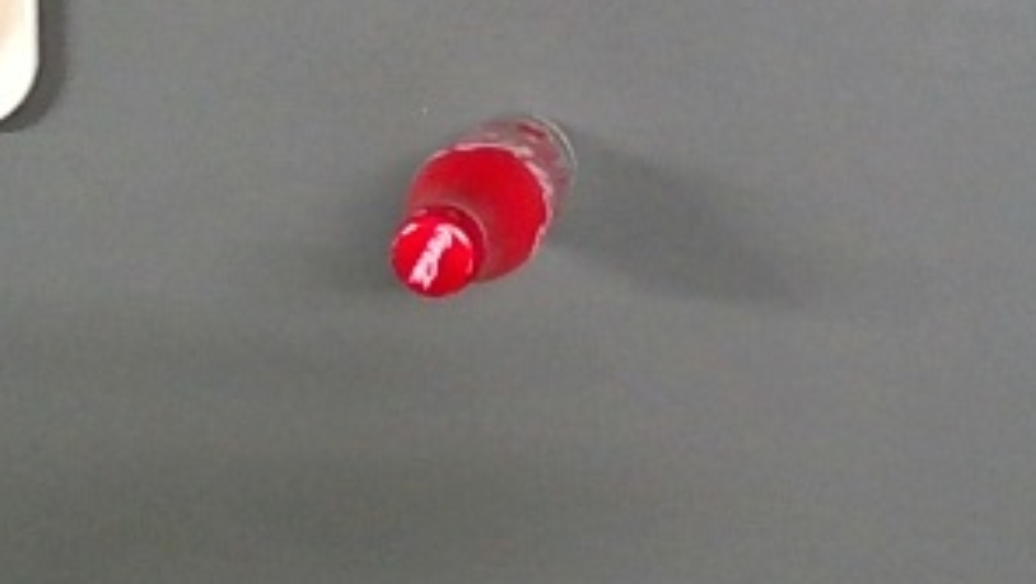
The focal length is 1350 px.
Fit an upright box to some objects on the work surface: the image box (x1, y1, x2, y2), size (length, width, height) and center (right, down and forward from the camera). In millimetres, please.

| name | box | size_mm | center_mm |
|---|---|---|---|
| red bottle | [392, 115, 574, 297] | [46, 43, 168] | [-9, -39, 518] |

